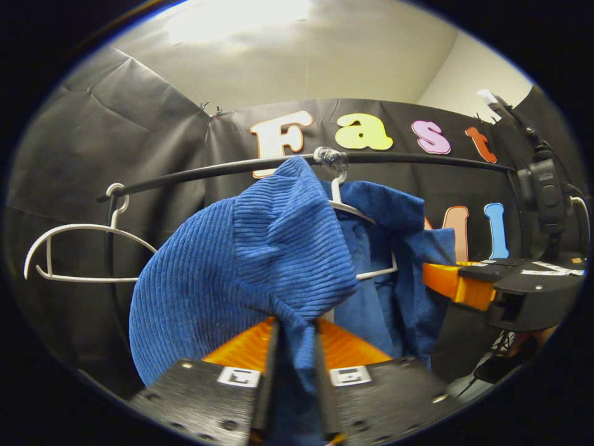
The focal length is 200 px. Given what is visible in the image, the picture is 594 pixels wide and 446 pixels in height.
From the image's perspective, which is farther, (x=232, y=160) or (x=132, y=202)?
(x=232, y=160)

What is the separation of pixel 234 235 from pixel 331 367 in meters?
0.111

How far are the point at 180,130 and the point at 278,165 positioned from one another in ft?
2.082

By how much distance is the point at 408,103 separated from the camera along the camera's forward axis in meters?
0.711

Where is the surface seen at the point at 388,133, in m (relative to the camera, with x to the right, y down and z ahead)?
(0.369, -0.412, 0.664)

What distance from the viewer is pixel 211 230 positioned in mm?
129

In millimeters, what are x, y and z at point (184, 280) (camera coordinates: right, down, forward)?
(-76, 43, 112)

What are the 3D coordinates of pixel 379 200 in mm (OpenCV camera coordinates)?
(95, -30, 213)

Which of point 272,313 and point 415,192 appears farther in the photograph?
point 415,192

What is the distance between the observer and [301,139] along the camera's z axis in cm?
68.0

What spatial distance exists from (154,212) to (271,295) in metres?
0.530

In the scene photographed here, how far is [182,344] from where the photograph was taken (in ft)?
0.315

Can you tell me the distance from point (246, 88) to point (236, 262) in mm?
1974

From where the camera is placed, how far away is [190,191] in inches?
24.13

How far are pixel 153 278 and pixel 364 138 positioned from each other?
776 millimetres

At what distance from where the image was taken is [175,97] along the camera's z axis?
52.4 centimetres

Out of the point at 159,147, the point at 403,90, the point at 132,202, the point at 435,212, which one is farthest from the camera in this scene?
the point at 403,90

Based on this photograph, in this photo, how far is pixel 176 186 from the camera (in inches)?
21.95

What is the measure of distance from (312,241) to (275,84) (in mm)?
1934

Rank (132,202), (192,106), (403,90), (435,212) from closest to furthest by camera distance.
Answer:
1. (132,202)
2. (435,212)
3. (192,106)
4. (403,90)

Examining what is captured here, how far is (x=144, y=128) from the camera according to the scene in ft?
1.380

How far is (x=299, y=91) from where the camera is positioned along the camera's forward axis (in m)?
1.491

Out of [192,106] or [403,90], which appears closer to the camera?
[192,106]
